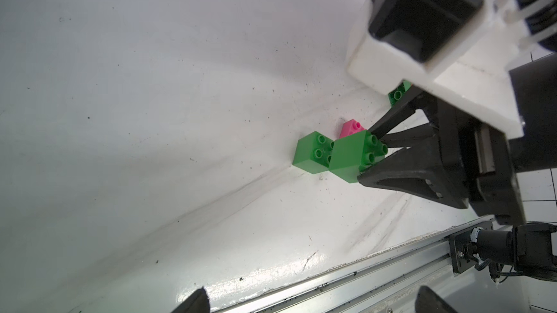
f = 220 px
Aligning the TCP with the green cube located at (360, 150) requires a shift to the right.
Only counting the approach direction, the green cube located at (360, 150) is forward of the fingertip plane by 10.8 cm.
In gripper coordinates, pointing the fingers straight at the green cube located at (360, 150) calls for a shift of 4.8 cm right and 2.3 cm up.
